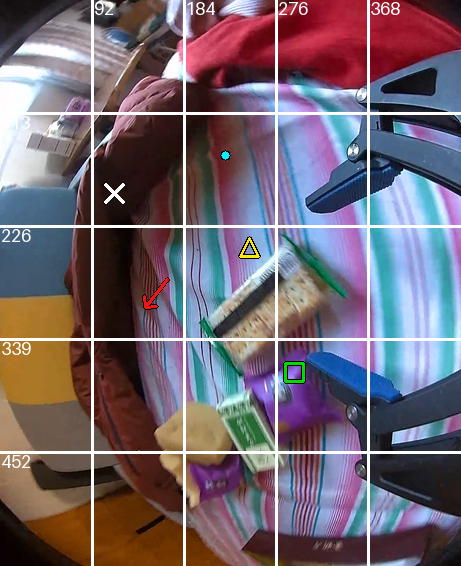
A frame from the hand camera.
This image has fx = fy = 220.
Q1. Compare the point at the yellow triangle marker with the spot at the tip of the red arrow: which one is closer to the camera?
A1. point at the yellow triangle marker

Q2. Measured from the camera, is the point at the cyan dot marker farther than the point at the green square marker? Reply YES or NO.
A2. YES.

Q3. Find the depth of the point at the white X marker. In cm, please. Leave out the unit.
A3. 18.6

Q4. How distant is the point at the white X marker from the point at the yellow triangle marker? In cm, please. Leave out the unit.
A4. 16.1

